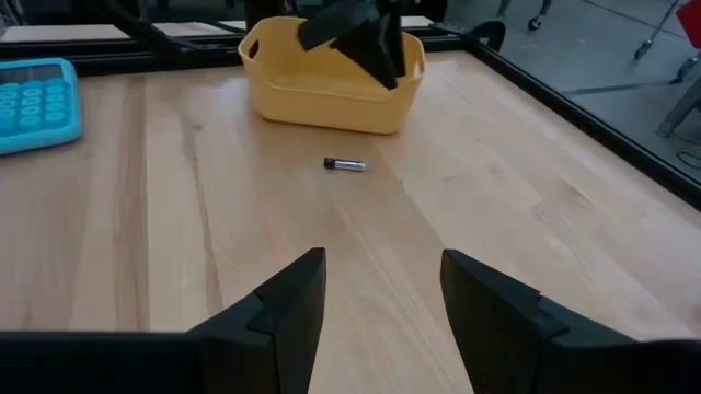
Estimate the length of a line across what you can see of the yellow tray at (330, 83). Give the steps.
True span ≈ 18.4 cm
Edges: (243, 63), (417, 87)
Span in pixels = √((417 − 243)² + (87 − 63)²) = 176 px
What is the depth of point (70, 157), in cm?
33.6
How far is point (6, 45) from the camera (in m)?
0.437
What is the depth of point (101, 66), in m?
0.443
